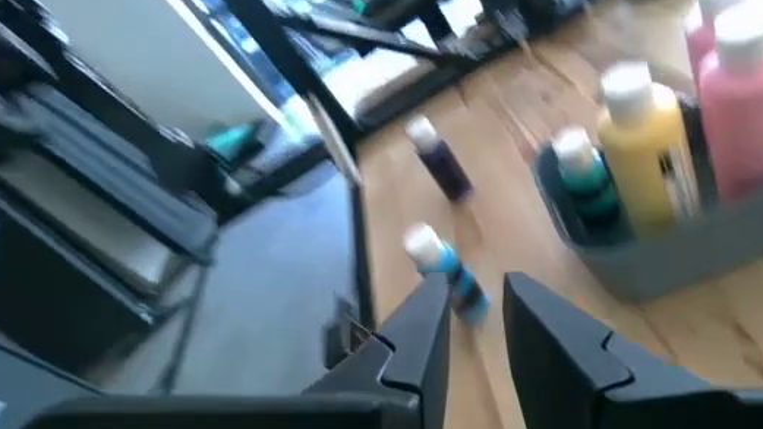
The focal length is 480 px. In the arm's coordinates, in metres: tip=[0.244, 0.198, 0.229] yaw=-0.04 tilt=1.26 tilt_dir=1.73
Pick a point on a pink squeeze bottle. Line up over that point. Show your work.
Pink squeeze bottle: pixel (749, 73)
Going straight down, the gripper lands: below the picture
Error right in the picture ≈ 0.121 m
Error up in the picture ≈ 0.176 m
Picture right, in the arm's axes = (cos(yaw), sin(yaw)) = (cos(-0.04), sin(-0.04)) = (0.999, -0.040)
Picture up, in the arm's axes = (-sin(yaw), cos(yaw)) = (0.040, 0.999)
Move = error right × picture right + error up × picture up = 0.121 × (0.999, -0.040) + 0.176 × (0.040, 0.999) = (0.128, 0.171) m
Goal = tip + move = (0.244, 0.198) + (0.128, 0.171) = (0.372, 0.369) m
Distance to move = √(0.128² + 0.171²) = 0.214 m
Lined up already (within 0.02 m)? 0.214 ≥ 0.02, so no
